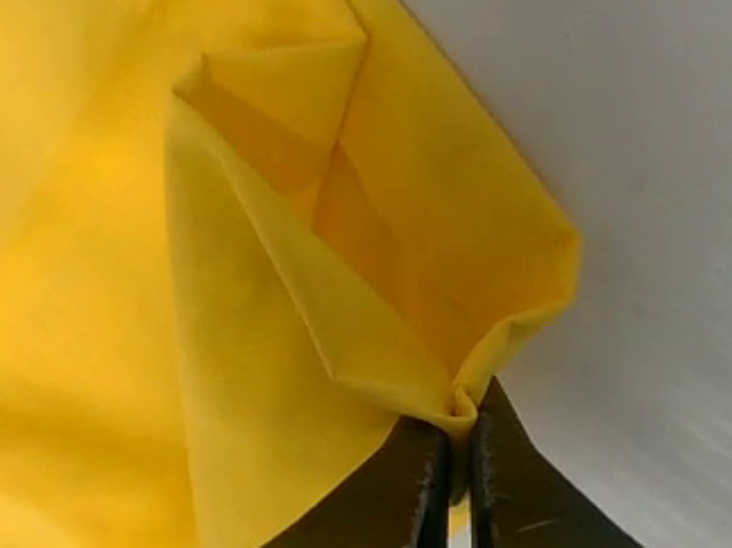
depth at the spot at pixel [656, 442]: 0.160 m
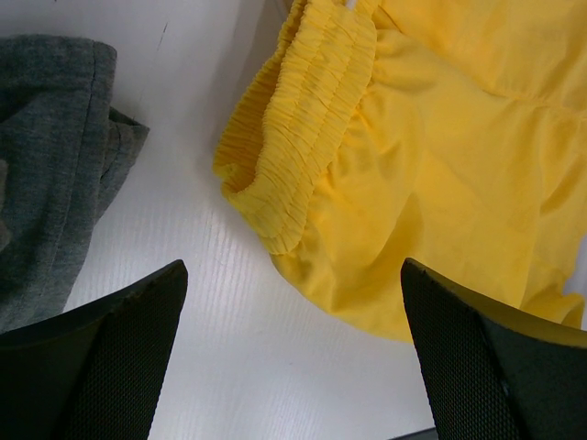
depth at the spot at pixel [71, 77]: 0.146 m
